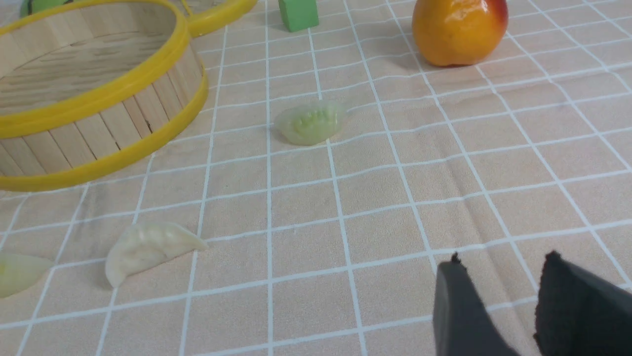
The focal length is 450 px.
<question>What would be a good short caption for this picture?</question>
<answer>Toy food on a checked tabletop</answer>
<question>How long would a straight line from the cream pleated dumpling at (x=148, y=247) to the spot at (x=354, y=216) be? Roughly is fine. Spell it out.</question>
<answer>Thirteen centimetres</answer>
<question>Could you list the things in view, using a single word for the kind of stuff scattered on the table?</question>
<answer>Dumplings</answer>
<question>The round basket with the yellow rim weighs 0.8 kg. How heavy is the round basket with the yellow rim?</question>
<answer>0.8 kg</answer>
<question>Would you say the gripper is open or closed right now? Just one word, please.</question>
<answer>Open</answer>
